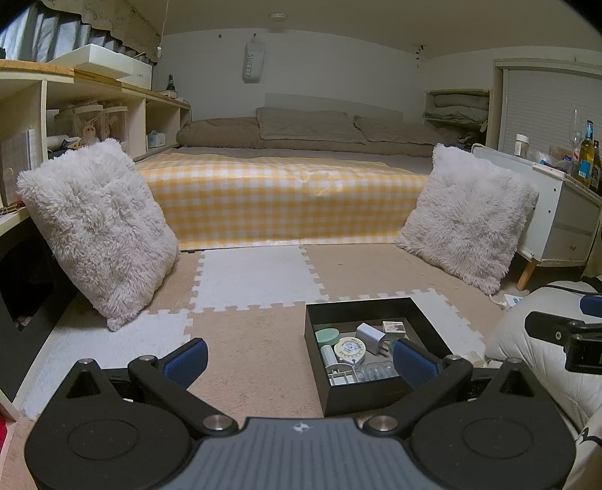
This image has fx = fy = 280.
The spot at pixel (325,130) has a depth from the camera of 175.1 cm.
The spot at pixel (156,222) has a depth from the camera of 58.3 cm.
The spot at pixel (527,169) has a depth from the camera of 56.6 cm.
